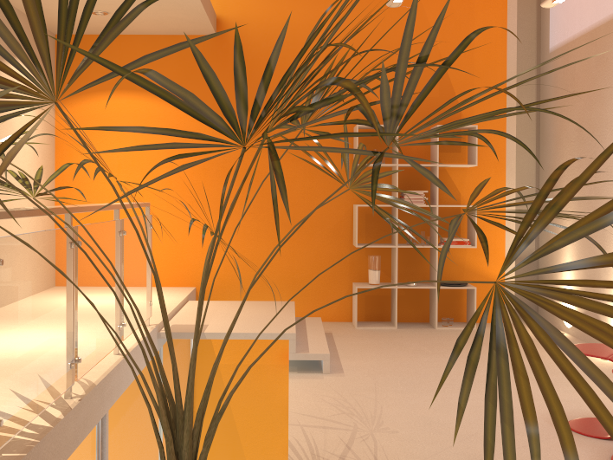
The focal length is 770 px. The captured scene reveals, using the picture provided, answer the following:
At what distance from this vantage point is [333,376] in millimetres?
5609

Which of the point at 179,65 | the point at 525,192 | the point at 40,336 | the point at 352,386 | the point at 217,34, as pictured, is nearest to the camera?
the point at 217,34

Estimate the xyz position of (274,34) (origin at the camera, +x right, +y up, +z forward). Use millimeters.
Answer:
(-334, 2013, 7824)

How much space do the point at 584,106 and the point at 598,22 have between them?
0.76m

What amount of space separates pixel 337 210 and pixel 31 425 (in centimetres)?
506

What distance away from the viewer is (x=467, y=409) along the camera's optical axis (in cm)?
479

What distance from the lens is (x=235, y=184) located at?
25.9 ft

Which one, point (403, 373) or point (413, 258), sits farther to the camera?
point (413, 258)

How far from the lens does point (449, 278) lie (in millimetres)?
7983

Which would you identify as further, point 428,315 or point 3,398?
point 428,315

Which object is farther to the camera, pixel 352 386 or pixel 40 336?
pixel 352 386

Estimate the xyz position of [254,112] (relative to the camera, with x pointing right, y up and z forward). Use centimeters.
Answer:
(-12, 28, 182)

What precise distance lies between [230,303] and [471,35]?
18.2 ft

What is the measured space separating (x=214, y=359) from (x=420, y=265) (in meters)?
2.34

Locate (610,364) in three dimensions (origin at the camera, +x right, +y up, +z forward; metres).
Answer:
(2.38, -1.05, 6.12)

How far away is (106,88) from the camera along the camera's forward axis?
781 centimetres

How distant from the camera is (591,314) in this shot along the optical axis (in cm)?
687

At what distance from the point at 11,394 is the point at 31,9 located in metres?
1.51

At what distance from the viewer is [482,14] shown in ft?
25.8

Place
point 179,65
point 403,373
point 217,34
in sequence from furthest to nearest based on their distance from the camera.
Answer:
point 179,65
point 403,373
point 217,34

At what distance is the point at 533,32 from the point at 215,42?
3.47 metres

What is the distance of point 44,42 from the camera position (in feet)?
6.35

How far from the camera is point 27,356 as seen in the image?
2.93 meters
